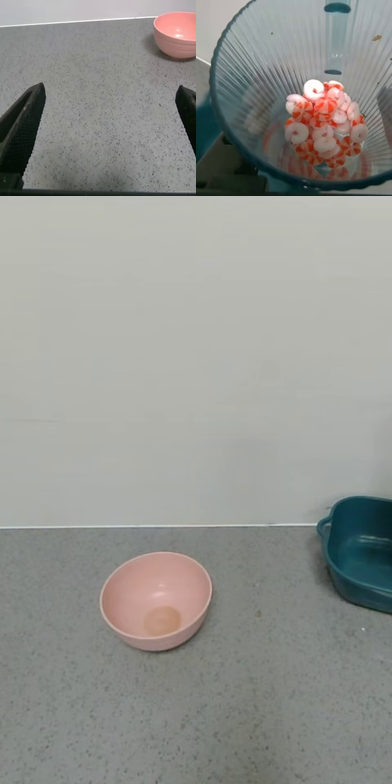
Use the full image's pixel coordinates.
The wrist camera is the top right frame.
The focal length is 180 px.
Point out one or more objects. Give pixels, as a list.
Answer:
- cup (273, 65)

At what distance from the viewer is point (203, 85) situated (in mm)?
379

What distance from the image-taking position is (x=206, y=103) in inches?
11.13

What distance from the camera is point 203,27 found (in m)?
0.358

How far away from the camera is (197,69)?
398mm

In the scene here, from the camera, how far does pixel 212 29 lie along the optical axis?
0.354 meters

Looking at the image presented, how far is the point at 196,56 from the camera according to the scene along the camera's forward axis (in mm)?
416

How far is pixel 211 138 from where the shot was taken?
0.307 metres

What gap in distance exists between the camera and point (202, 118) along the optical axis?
28.3 cm
